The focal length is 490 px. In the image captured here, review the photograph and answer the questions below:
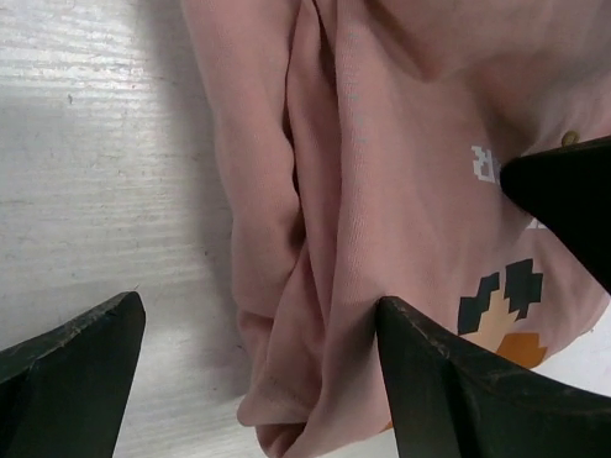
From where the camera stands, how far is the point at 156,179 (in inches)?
6.36

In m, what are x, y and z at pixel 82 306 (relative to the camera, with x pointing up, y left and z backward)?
(-0.026, 0.075, -0.156)

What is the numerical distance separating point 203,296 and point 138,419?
5.2 cm

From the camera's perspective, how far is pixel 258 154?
142 mm

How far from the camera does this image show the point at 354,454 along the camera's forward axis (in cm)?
23.4

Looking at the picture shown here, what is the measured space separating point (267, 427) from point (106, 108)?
4.69 inches

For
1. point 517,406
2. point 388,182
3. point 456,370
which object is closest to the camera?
point 517,406

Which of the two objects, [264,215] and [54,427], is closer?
[54,427]

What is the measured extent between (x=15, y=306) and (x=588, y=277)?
24.4 cm

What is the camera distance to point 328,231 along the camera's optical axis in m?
0.14

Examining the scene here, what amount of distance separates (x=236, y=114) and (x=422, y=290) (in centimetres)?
7.9

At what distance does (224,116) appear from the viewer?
0.14 m

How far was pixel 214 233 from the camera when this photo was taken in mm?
175

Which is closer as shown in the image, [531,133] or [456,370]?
[456,370]

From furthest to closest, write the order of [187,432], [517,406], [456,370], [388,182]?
[187,432], [388,182], [456,370], [517,406]

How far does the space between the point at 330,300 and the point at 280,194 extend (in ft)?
0.11

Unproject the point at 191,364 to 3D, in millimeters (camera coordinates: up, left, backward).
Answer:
(-52, 43, -181)

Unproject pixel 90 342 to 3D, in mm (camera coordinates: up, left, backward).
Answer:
(-26, 50, -108)

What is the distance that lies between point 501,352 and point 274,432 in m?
0.11

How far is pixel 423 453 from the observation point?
0.10m

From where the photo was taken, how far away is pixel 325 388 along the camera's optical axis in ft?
0.47

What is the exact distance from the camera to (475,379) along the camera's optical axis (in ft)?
0.27

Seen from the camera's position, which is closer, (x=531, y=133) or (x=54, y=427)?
(x=54, y=427)
